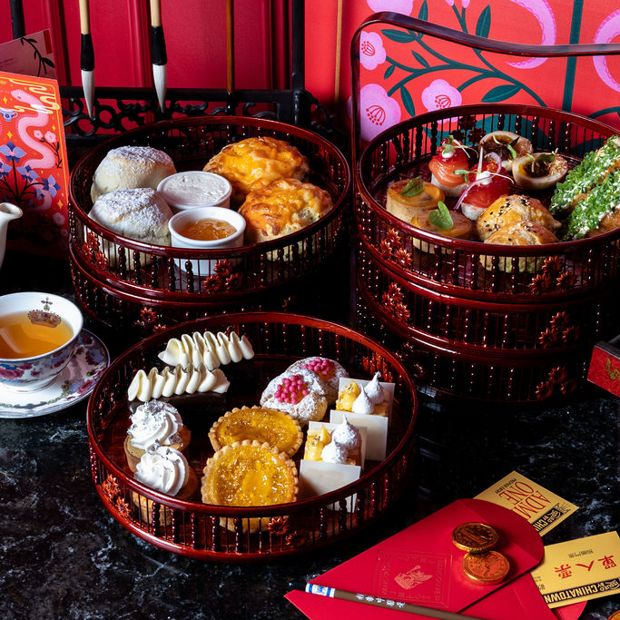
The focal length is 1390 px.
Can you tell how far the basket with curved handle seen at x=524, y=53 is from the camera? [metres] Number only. 1.22
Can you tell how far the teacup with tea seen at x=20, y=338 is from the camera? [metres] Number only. 1.28
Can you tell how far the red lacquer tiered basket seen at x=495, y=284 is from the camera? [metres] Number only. 1.20
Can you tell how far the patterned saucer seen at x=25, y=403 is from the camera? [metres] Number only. 1.25
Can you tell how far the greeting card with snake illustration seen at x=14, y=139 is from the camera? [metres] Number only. 1.37
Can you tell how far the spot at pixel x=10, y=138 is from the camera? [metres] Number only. 1.37
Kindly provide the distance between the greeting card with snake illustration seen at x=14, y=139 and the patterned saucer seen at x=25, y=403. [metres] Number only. 0.29
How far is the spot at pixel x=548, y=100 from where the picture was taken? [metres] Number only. 1.48
